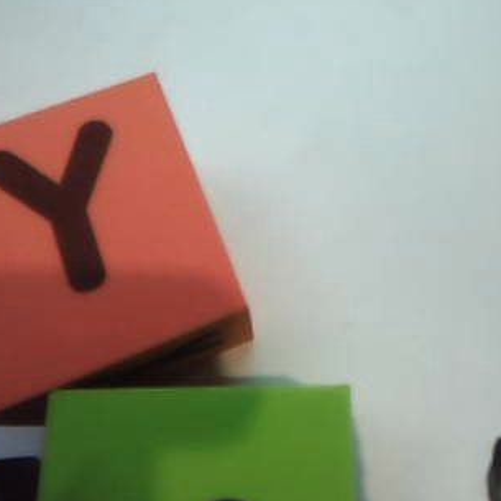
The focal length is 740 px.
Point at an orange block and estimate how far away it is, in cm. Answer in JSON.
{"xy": [73, 258], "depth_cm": 13.2}
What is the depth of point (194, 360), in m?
0.166
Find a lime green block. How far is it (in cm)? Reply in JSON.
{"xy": [234, 472], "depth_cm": 12.1}
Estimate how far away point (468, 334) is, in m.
0.180
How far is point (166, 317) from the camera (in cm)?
12.9
